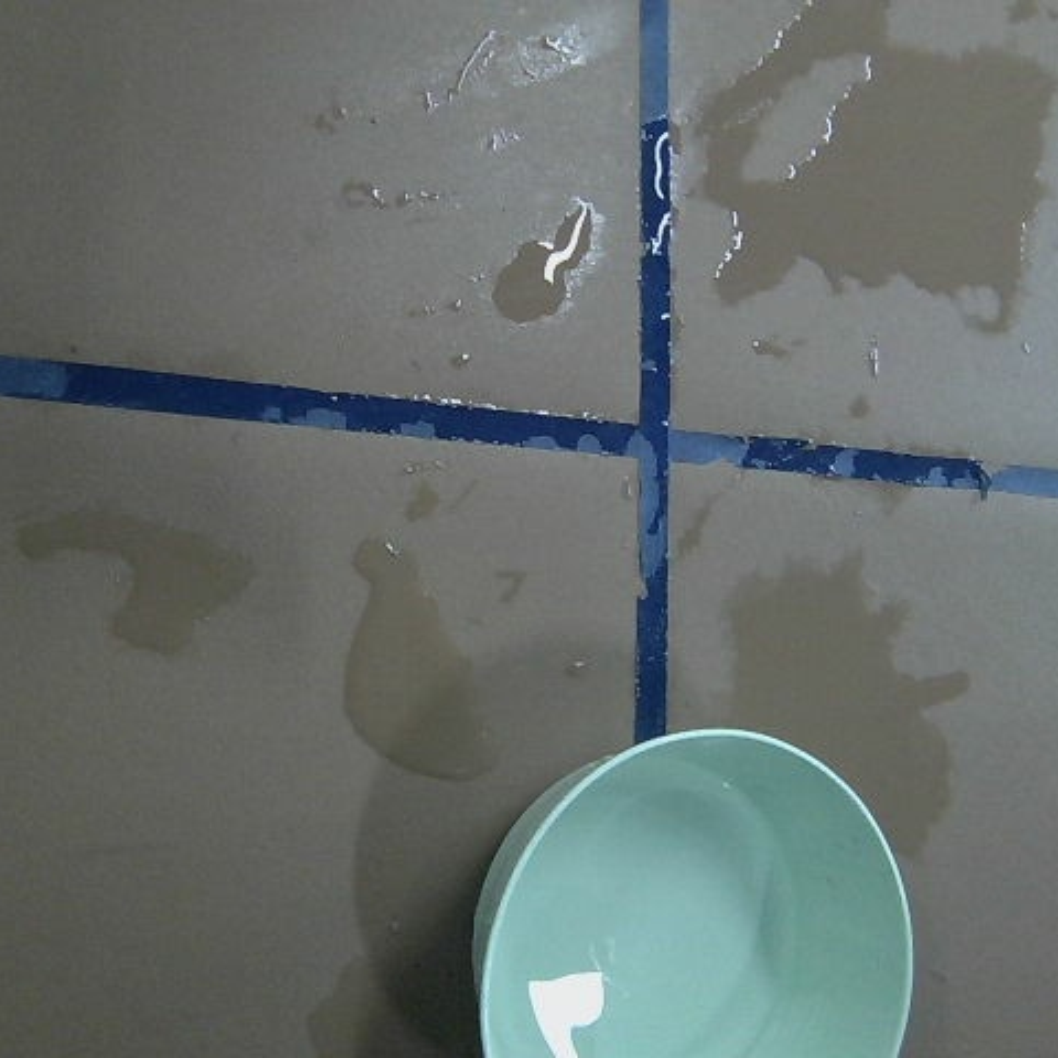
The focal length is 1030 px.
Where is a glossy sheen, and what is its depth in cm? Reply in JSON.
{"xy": [569, 1015], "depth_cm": 27.7}
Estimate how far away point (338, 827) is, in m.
0.265
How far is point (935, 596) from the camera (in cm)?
33.8
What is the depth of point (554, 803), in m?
0.246
